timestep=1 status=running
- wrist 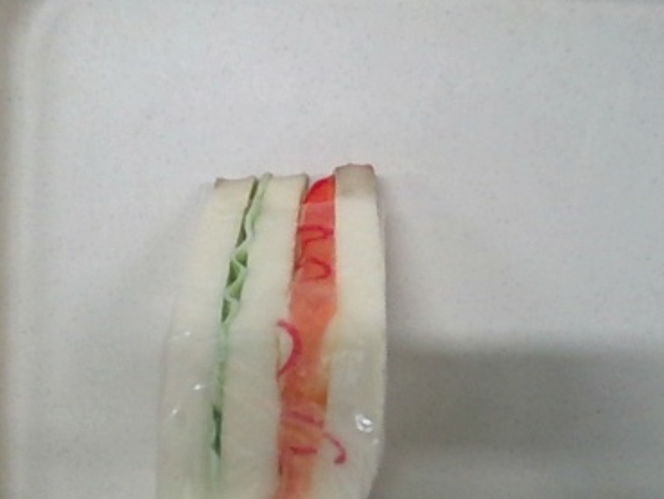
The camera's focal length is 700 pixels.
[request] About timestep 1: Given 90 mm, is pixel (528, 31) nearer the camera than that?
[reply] No.
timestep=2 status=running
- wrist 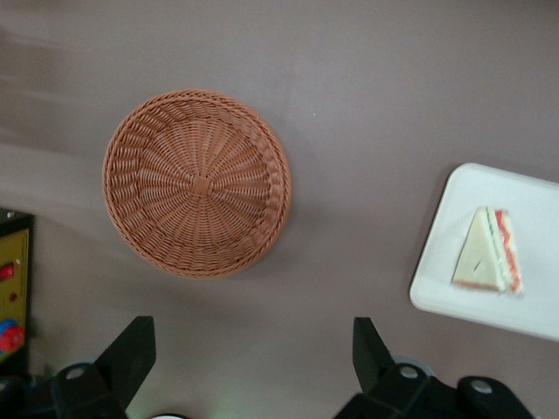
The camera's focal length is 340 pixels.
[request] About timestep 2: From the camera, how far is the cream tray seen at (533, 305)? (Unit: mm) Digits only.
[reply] 608
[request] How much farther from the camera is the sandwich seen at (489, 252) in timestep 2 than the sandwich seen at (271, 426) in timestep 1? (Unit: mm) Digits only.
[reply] 451
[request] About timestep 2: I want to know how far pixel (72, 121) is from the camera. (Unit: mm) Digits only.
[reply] 556
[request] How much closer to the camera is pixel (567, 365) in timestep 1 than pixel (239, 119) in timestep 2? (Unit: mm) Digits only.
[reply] 307
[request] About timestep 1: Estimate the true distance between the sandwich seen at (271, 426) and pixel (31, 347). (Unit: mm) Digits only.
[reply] 111
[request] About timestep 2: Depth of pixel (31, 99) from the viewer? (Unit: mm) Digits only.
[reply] 550
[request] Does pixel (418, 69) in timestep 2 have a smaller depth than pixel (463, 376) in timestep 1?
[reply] No.
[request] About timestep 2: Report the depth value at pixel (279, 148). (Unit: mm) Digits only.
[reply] 500
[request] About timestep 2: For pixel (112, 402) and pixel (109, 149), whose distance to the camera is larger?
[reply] pixel (109, 149)
